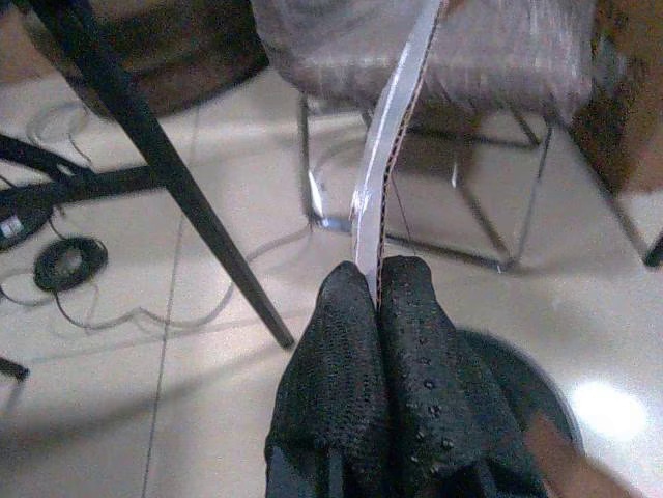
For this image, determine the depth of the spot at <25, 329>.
91.6 cm or so.

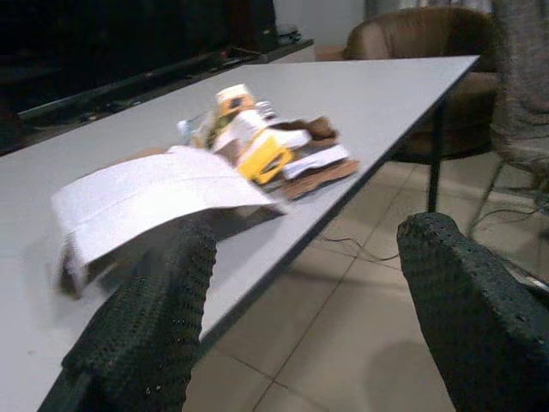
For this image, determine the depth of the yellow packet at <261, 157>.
37.5 cm or so.

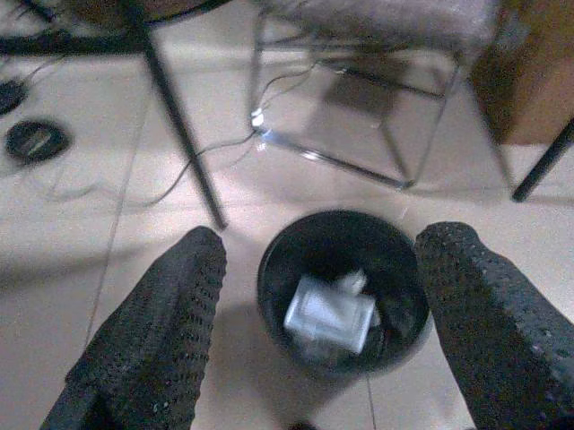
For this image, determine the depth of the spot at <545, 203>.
85.5 cm or so.

